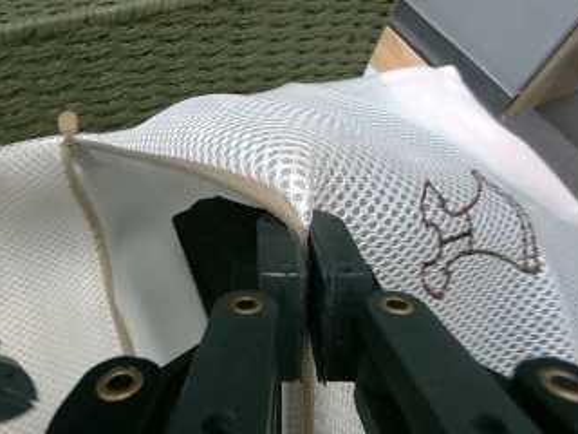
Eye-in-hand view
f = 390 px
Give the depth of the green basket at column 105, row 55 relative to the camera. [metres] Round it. 0.2 metres
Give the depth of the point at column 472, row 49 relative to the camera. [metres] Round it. 1.4 metres
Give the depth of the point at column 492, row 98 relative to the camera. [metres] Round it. 1.4 metres
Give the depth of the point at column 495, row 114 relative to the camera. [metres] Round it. 1.4 metres
